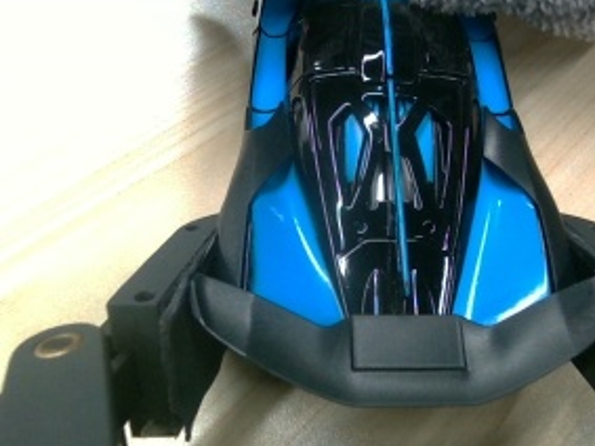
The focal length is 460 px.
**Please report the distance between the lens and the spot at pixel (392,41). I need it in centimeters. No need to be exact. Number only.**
9

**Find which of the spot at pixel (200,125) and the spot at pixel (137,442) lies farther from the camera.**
spot at pixel (200,125)

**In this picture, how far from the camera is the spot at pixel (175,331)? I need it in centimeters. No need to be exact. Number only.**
7

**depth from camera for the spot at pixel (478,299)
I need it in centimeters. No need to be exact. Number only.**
7

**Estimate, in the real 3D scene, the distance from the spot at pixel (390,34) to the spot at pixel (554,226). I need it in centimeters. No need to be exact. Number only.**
5

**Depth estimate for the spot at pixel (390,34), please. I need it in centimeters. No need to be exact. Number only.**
9

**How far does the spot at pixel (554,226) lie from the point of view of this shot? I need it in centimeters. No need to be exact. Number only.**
7

